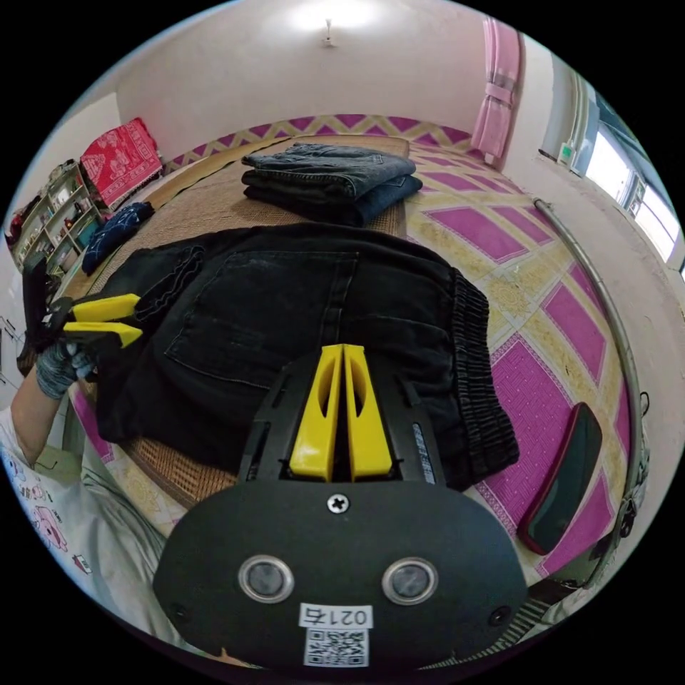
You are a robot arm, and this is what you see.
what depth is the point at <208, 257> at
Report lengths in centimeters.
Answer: ~26.2 centimeters
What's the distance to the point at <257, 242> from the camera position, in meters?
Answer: ~0.252 meters
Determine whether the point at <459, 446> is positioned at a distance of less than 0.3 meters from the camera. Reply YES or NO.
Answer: YES
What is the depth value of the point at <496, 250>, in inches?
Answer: ~11.7 inches
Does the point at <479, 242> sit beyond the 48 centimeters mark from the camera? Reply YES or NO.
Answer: NO
